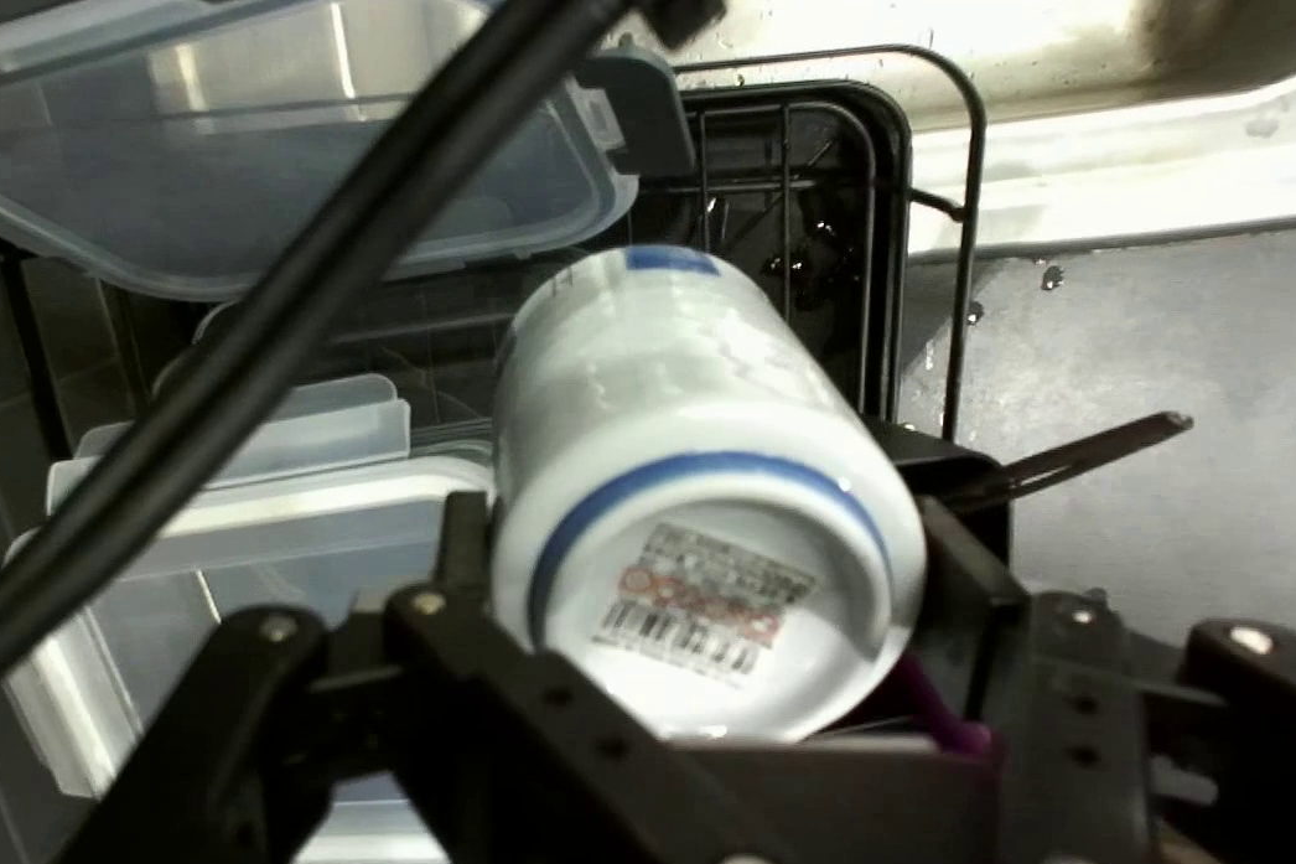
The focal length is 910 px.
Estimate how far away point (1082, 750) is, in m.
0.088
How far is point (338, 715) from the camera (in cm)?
11.3
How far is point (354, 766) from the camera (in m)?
0.117
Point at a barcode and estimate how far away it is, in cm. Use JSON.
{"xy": [661, 630], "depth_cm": 14.4}
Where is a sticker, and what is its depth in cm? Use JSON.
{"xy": [705, 596], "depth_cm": 14.2}
